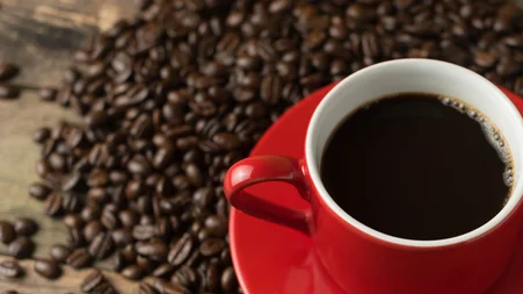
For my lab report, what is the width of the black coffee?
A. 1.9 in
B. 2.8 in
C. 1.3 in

B.

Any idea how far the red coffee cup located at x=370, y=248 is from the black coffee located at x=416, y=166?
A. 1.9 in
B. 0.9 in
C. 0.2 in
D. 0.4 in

A.

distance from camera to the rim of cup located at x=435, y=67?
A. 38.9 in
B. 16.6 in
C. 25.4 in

B.

